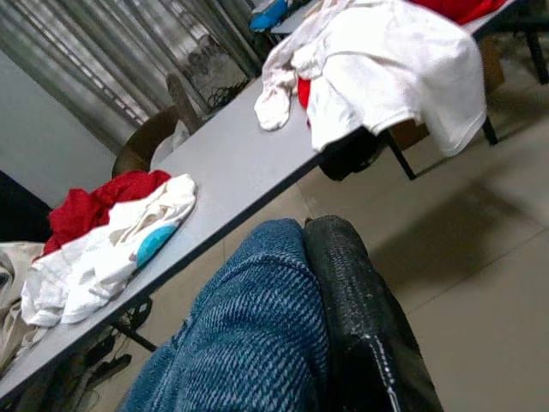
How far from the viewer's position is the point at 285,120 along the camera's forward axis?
0.61m

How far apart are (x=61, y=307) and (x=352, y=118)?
0.61 meters

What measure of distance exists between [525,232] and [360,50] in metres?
0.79

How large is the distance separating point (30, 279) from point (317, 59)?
67.2 cm

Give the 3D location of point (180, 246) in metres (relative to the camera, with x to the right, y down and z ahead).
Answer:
(-0.140, 0.070, 0.523)

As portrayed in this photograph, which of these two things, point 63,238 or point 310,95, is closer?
point 310,95

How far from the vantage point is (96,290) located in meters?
0.54

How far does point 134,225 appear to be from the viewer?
62.3cm

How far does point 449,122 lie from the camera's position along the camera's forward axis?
0.43m

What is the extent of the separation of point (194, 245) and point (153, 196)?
213mm

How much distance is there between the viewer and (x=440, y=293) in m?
0.96

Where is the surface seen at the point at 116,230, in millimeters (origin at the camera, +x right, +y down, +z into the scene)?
(-288, 55, 634)

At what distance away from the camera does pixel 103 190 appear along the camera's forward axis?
0.81 m

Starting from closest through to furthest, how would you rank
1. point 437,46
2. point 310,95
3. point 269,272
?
1. point 269,272
2. point 437,46
3. point 310,95

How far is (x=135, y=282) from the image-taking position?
535 mm

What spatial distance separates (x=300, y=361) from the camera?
57 mm

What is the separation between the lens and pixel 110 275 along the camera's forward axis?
0.53 m

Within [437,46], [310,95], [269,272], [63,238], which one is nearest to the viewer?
[269,272]

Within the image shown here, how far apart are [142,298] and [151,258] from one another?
0.07 metres

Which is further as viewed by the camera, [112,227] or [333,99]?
[112,227]

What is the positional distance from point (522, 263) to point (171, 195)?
877 mm

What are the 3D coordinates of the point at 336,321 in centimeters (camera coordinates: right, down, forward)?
(1.1, 2.2, 6.2)
